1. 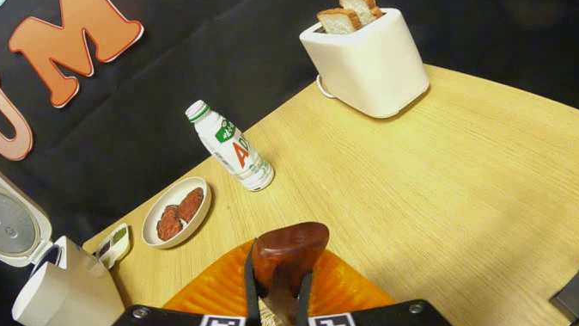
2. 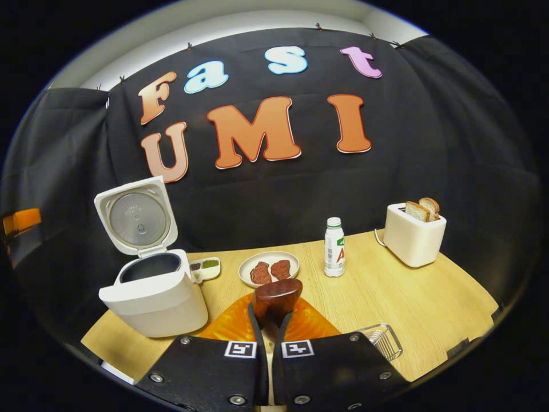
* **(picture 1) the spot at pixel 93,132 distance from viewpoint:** 26.0 in
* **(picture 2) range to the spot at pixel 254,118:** 27.9 in
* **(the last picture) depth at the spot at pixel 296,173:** 30.5 in
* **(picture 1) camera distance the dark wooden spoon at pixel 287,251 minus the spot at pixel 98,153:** -23.4 in
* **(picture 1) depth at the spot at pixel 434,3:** 26.7 in
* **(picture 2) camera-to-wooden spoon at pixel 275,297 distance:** 3.8 in
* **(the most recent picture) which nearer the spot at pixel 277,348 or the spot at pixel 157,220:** The spot at pixel 277,348
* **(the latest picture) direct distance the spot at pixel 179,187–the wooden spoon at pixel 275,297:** 34.3 in
